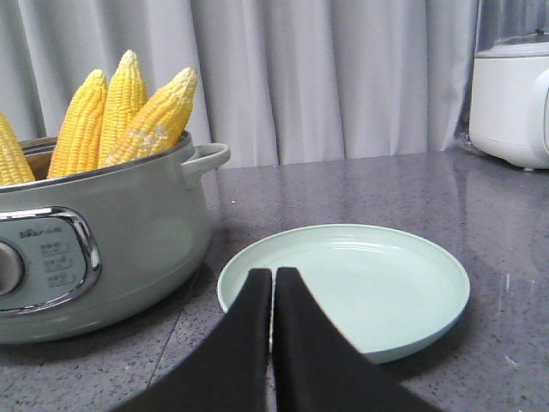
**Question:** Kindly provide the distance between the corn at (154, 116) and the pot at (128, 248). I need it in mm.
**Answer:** 134 millimetres

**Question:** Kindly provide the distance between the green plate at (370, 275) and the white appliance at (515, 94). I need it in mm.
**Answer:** 404 millimetres

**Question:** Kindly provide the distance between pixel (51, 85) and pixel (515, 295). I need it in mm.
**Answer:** 804 millimetres

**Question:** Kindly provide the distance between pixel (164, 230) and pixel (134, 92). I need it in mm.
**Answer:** 184 millimetres

